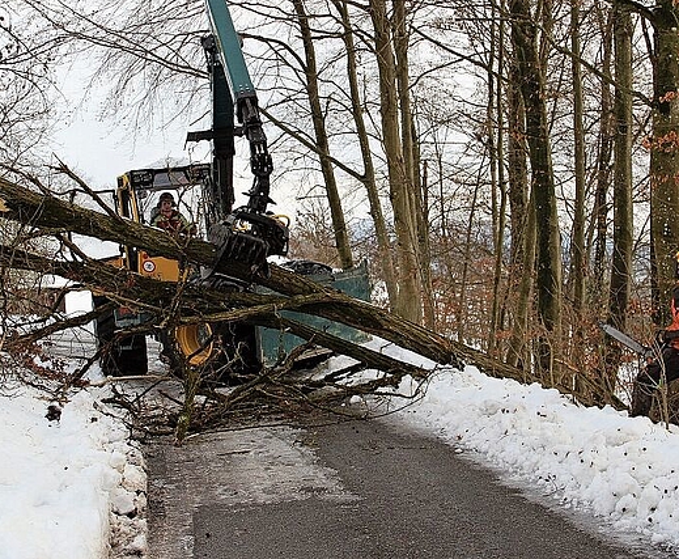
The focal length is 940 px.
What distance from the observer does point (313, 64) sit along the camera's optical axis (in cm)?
2097

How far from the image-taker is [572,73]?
2027 centimetres

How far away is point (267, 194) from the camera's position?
370 inches

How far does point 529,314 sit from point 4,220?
1274 centimetres

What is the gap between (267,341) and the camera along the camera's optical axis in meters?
11.8

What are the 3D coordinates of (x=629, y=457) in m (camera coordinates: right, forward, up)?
(2.03, 6.54, -1.24)

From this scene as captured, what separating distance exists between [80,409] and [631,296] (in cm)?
1096

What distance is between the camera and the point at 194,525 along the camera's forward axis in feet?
20.4

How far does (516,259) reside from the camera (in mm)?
26797

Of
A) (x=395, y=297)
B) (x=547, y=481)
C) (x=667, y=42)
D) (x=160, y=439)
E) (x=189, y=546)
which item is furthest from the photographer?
(x=395, y=297)

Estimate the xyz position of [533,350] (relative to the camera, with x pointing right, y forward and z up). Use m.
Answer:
(2.99, 14.48, -1.09)

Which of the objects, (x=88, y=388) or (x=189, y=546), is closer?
(x=189, y=546)

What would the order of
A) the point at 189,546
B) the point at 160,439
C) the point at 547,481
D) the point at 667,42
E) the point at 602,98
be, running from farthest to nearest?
the point at 602,98
the point at 667,42
the point at 160,439
the point at 547,481
the point at 189,546

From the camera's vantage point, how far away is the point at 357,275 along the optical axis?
13.1 m

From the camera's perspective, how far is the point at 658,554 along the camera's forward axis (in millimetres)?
5231

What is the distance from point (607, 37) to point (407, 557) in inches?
682

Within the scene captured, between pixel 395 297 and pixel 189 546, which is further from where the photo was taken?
pixel 395 297

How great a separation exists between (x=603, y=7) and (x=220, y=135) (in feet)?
30.5

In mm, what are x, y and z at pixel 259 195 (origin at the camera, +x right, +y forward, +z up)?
(-791, 9350, 831)

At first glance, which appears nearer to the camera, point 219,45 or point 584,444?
point 584,444

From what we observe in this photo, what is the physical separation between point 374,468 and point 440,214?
2599 centimetres

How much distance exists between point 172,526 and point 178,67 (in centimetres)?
1296

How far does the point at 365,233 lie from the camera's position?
25685mm
